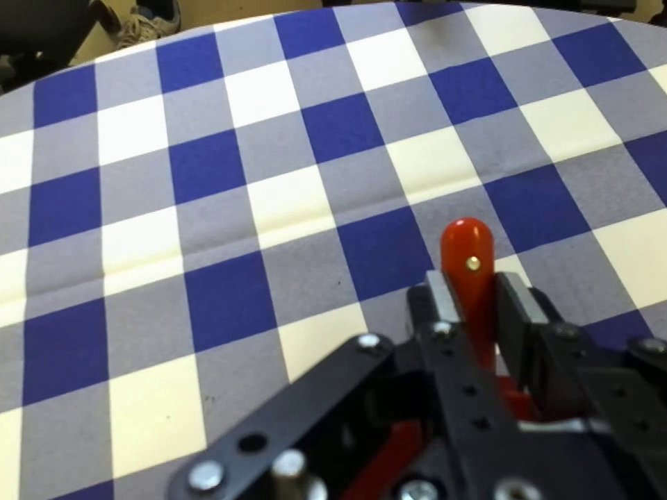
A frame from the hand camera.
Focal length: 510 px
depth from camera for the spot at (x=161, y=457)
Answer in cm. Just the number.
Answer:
22.9
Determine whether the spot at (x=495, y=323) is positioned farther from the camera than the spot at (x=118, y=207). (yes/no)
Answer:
no
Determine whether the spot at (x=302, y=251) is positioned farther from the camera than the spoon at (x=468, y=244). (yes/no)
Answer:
yes
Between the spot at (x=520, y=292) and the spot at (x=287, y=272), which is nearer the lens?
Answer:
spot at (x=520, y=292)
